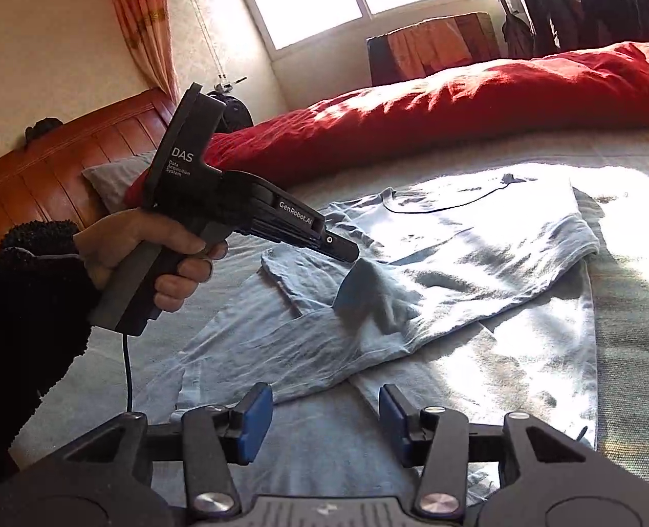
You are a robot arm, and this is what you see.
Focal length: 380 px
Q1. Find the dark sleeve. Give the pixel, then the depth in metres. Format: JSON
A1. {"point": [3, 311], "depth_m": 0.192}

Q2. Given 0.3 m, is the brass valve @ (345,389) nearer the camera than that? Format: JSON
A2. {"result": null}

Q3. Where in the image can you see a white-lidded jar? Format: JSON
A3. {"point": null}

